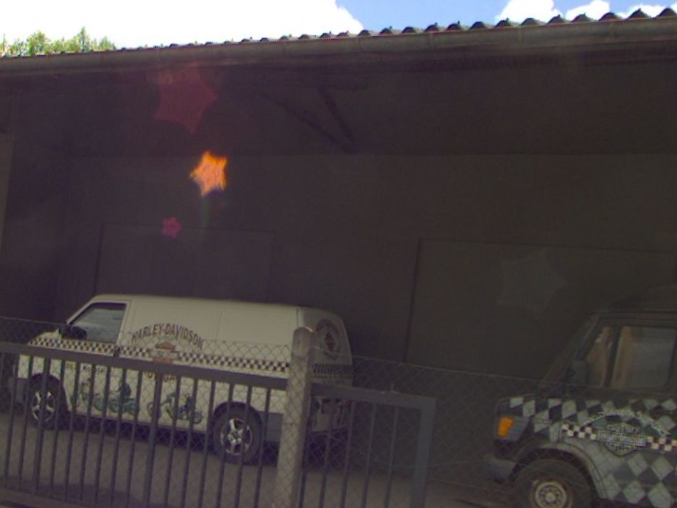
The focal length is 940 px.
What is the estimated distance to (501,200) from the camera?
12472 mm

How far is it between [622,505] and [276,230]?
5967mm

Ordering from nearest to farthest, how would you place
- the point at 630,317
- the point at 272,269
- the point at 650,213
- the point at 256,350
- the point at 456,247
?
the point at 630,317 → the point at 256,350 → the point at 650,213 → the point at 456,247 → the point at 272,269

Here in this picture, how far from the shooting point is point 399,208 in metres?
12.9

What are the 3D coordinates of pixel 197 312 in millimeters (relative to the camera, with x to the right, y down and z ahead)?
(-1742, 678, 11529)

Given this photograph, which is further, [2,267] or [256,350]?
[2,267]

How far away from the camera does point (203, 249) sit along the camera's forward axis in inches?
545

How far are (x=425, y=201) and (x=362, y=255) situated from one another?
1.03 m

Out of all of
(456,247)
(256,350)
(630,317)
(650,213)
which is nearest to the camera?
(630,317)

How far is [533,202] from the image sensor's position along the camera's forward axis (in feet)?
40.5

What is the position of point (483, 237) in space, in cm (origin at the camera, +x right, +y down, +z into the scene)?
(175, -17, 1246)

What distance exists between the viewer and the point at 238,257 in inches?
537

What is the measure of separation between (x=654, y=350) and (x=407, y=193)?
4.47 metres

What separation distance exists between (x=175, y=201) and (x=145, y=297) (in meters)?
1.46

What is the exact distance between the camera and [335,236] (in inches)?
517

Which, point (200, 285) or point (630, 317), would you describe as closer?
point (630, 317)

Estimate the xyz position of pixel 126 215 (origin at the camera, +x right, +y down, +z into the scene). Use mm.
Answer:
(-3246, -592, 14312)

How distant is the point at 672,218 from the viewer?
11.8 metres

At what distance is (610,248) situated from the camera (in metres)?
12.0

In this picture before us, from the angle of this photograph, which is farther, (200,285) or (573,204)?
(200,285)

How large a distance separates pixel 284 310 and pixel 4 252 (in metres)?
4.76

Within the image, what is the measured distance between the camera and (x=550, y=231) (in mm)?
12204

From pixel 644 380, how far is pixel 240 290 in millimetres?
6037
